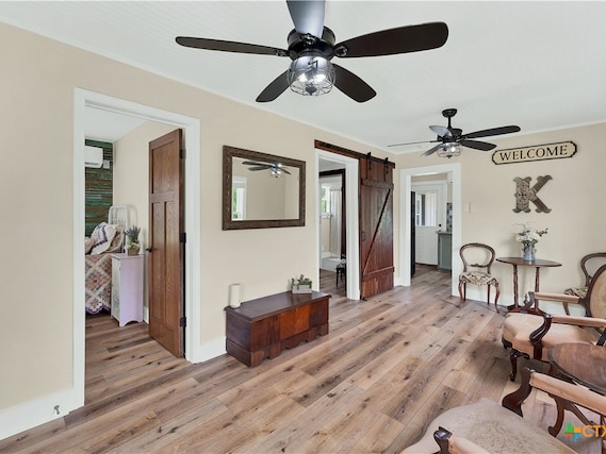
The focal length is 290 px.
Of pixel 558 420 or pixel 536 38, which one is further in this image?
pixel 536 38

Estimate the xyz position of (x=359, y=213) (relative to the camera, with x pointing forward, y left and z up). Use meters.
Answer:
(4.63, -0.92, 0.22)

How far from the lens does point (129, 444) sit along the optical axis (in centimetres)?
178

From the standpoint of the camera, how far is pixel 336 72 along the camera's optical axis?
178 centimetres

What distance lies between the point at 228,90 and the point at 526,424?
323 cm

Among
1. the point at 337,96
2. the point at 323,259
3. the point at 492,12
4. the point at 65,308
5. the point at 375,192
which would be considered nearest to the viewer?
the point at 492,12

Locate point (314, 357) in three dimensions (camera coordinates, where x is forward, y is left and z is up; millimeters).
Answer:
(2808, -121, -1275)

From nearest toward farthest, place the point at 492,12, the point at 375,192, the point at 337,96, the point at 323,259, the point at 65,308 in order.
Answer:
the point at 492,12, the point at 65,308, the point at 337,96, the point at 375,192, the point at 323,259

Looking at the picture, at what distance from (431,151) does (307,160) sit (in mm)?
1553

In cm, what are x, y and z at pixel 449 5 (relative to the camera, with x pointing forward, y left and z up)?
(165, -86, 129)

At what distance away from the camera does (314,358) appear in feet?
9.15

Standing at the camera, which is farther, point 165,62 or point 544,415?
point 165,62

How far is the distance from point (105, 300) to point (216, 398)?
275 centimetres

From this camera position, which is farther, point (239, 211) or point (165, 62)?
point (239, 211)

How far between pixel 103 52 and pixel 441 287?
228 inches

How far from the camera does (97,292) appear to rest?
13.0ft

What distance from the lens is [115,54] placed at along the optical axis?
2.24 m

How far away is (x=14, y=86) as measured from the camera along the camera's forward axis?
1891 millimetres

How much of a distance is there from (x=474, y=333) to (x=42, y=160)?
432cm

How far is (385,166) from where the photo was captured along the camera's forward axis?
5194 mm

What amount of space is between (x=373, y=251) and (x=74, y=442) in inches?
163

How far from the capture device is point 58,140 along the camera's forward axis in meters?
2.04

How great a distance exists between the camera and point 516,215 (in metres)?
4.20
